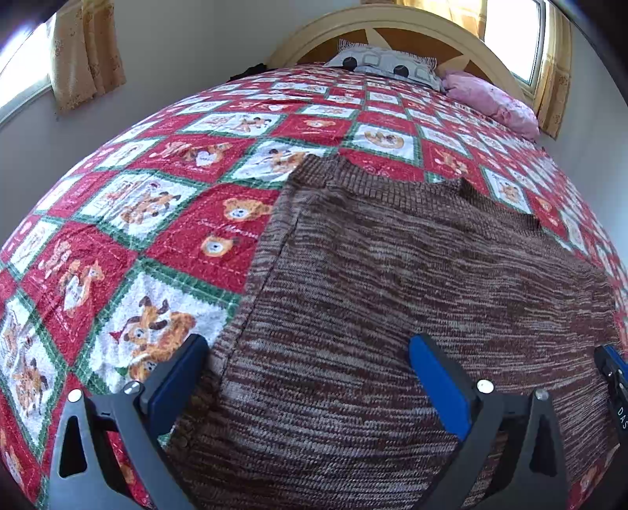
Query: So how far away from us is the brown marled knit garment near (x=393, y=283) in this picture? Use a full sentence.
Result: The camera sees the brown marled knit garment near (x=393, y=283) at a depth of 12.8 cm.
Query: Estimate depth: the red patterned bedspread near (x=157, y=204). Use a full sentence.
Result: In this image, the depth of the red patterned bedspread near (x=157, y=204) is roughly 17.5 cm.
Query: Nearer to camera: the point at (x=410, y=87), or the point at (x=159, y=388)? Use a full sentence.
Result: For the point at (x=410, y=87) versus the point at (x=159, y=388), closer to the camera is the point at (x=159, y=388).
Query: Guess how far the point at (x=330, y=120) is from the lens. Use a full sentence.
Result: Relative to the camera, the point at (x=330, y=120) sits at a depth of 29.7 cm.
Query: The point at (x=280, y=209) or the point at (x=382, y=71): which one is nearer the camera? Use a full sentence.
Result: Comparing the point at (x=280, y=209) with the point at (x=382, y=71), the nearer to the camera is the point at (x=280, y=209).
